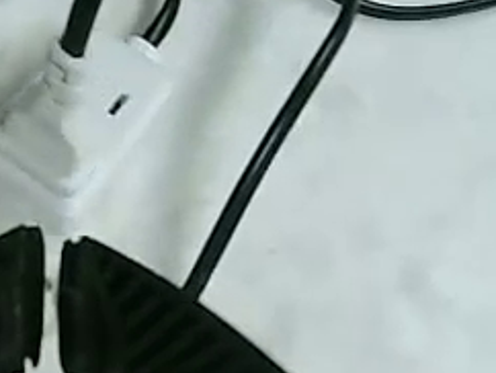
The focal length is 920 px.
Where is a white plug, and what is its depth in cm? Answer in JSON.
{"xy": [60, 138], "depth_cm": 20.5}
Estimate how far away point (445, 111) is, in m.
0.263
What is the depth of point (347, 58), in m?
0.266
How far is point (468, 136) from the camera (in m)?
0.260
